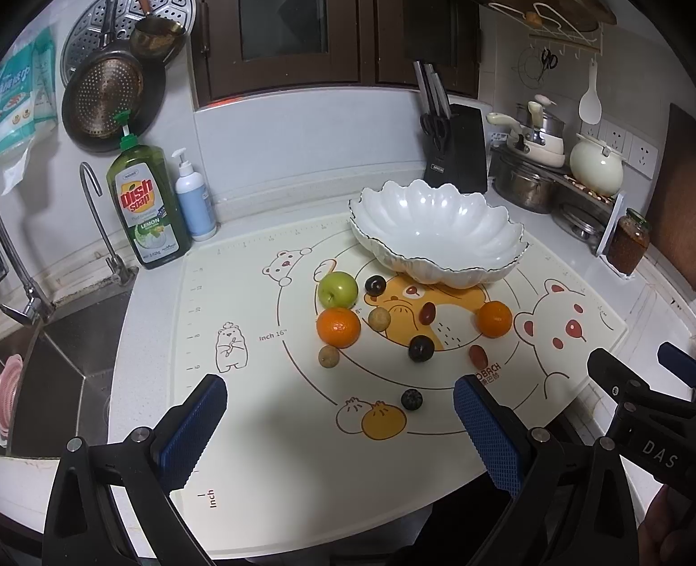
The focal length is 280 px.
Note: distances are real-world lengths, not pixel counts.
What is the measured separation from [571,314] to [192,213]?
0.679 meters

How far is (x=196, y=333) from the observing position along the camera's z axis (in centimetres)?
31.7

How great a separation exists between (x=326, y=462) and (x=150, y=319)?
1.062 feet

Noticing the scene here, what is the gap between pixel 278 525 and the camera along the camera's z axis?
0.516 ft

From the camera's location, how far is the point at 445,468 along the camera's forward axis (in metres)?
0.195

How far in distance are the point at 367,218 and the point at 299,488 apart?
1.313 ft

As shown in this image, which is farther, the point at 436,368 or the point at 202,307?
the point at 202,307

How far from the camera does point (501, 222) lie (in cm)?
42.7

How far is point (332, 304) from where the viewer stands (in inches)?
12.70

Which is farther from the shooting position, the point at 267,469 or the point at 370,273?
the point at 370,273

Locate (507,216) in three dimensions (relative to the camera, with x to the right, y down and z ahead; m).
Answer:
(0.280, -0.119, 0.417)

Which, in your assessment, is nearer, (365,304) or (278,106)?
(365,304)

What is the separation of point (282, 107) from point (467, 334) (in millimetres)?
517

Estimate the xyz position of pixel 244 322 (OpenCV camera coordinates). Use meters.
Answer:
(-0.132, 0.049, 0.332)

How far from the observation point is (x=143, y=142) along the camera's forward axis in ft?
1.222

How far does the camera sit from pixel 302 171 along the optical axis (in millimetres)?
566

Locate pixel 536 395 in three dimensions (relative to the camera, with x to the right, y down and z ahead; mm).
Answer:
(214, 123, 239)

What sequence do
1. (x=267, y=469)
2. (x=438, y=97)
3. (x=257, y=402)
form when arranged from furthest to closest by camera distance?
(x=438, y=97), (x=257, y=402), (x=267, y=469)

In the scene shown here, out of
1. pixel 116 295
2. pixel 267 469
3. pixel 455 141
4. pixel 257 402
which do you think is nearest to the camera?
pixel 267 469

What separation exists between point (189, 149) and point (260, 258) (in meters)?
0.280

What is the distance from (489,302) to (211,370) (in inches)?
13.32

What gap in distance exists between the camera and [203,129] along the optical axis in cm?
42.1

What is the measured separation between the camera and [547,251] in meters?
0.461
